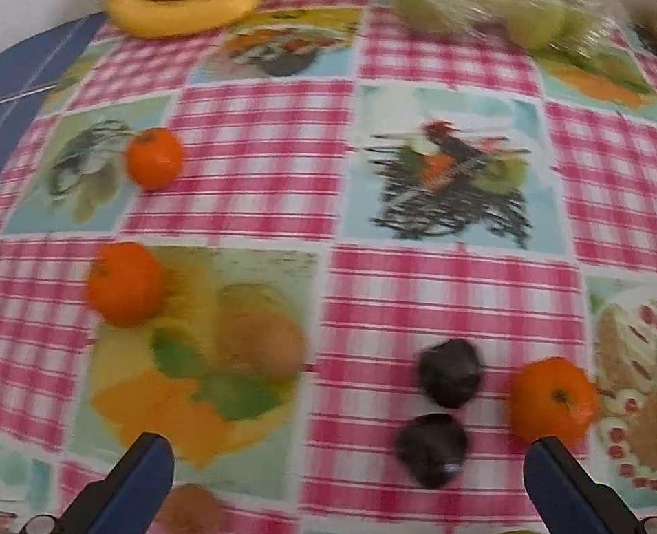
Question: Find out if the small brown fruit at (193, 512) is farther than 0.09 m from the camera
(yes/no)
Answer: Yes

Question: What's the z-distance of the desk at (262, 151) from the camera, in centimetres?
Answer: Somewhere near 23.3 cm.

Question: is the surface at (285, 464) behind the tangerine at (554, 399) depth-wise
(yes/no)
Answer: Yes

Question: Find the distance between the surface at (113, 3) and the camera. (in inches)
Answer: About 11.9 in.

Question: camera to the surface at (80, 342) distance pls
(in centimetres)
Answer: Maybe 19.0 cm.

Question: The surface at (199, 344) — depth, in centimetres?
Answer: Its depth is about 18.3 cm.

